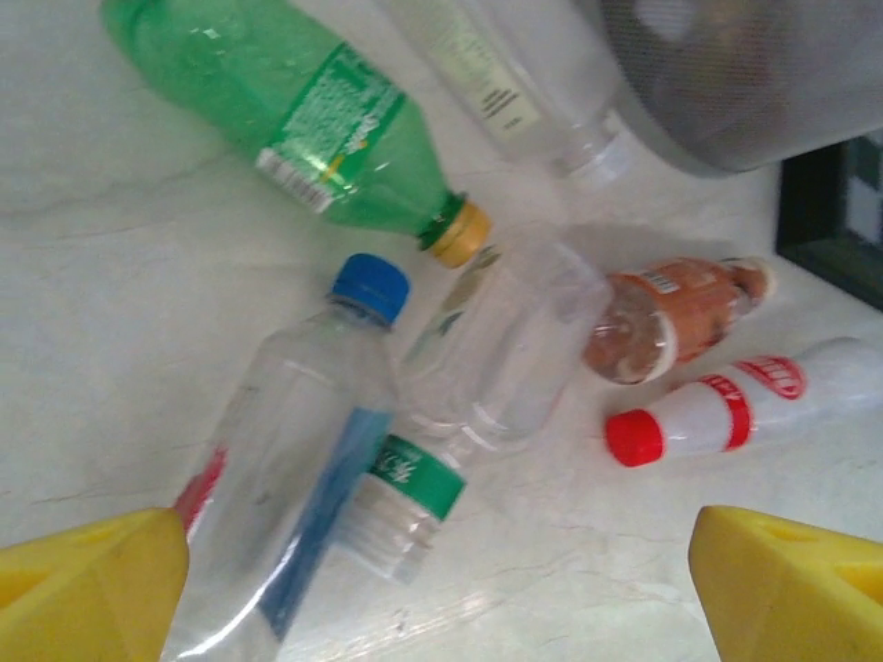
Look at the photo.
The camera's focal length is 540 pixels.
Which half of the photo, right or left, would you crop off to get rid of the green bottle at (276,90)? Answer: left
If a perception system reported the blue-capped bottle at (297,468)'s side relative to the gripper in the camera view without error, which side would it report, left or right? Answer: left
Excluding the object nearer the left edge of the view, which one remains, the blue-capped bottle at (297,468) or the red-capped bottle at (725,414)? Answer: the red-capped bottle
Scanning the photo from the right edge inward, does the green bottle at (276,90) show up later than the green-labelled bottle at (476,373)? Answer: yes
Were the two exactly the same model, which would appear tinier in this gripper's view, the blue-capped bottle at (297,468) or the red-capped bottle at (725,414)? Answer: the red-capped bottle
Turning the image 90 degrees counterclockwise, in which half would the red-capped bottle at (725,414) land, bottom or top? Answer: top
